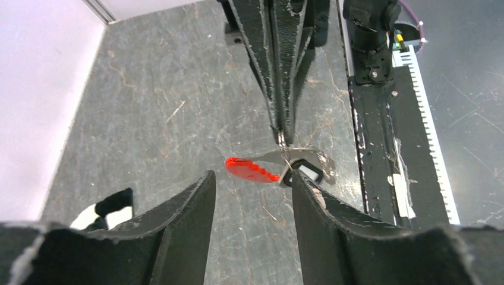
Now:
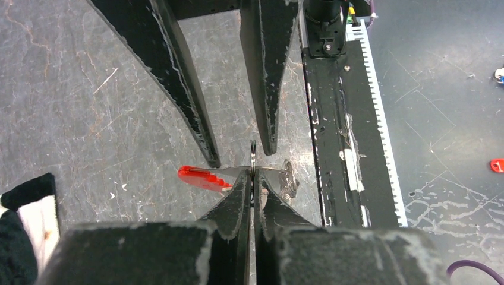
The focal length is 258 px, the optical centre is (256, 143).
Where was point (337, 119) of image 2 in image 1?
[384, 144]
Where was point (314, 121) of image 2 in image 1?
[361, 146]
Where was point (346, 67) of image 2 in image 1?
[394, 93]
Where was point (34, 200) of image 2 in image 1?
[117, 209]
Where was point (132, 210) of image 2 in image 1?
hidden
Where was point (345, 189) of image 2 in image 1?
[394, 215]
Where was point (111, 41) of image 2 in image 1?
[181, 79]
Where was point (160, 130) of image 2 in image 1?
[217, 154]
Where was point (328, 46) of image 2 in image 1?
[375, 73]
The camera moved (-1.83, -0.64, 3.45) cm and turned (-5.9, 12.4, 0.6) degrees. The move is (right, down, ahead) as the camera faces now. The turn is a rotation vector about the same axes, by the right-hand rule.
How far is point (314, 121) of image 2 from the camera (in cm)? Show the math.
Match in image 1: (361, 146)
Lens distortion: small
Without the rotation = (361, 146) rotated by (5.9, -12.4, -0.6) degrees = (300, 119)
Parallax in x = 300 − 314 = -14 px
Pixels from centre = 300 − 256 = 44 px
Depth = (focal length × move right − pixels from centre × move ahead) ÷ parallax = (258 × (-1.83) − 44 × 3.45) ÷ (-14) = (-472.14 − 151.8) ÷ (-14) = -623.94 ÷ (-14) = 44.6 cm
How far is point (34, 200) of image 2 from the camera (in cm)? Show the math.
Match in image 1: (117, 209)
Lens distortion: small
Without the rotation = (117, 209) rotated by (5.9, -12.4, -0.6) degrees = (39, 191)
Parallax in y = 191 − 200 = -9 px, too small to triangulate
Depth ≈ 42.8 cm
